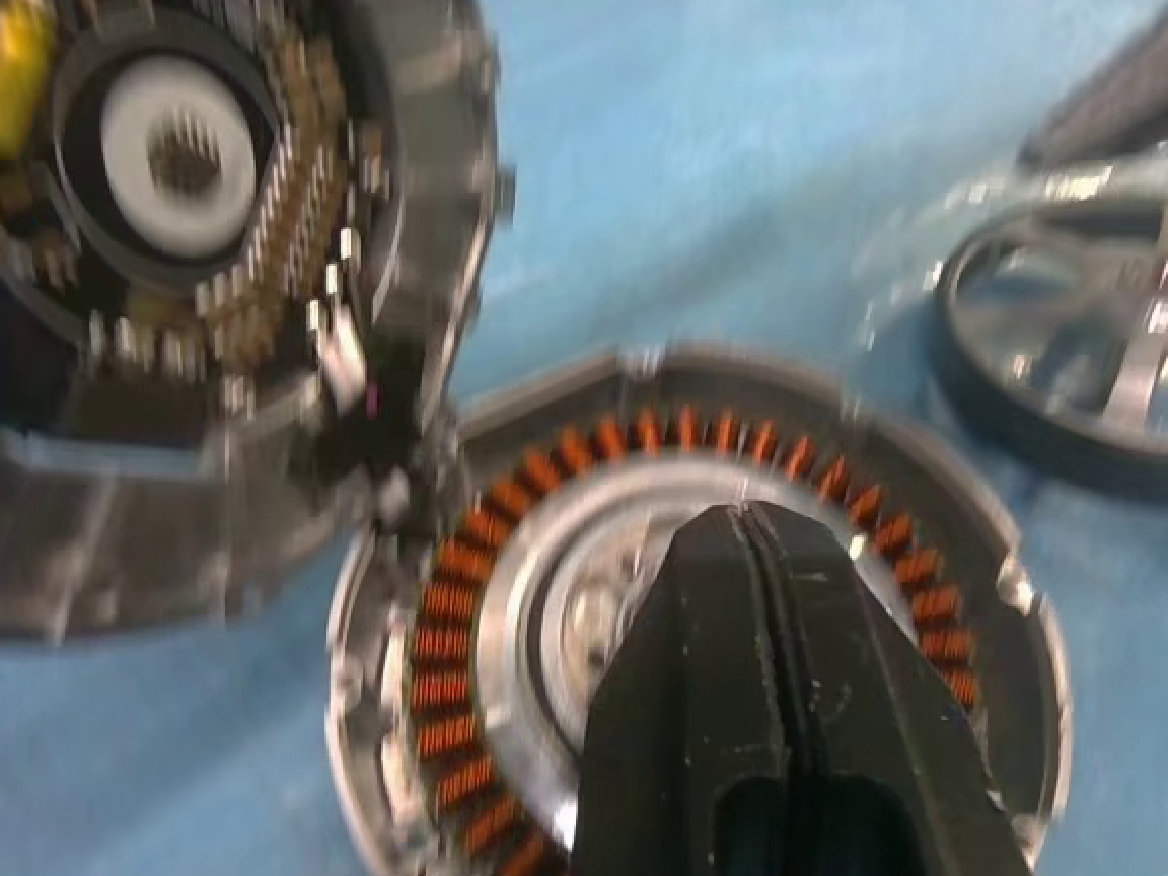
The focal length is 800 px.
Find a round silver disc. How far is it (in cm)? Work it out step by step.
Location: (177, 138)
Opposite edges: (172, 60), (186, 256)
Apparent span = sqrt((186 - 172)^2 + (256 - 60)^2) = 196 px
Physical span ≈ 1.8 cm
Depth = focal length * physical span / apparent span = 800 * 1.8 / 196 = 7.3 cm
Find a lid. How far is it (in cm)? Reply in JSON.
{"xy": [254, 189], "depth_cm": 8.4}
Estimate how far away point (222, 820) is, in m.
0.113
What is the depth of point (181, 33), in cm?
7.3
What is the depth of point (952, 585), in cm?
11.6
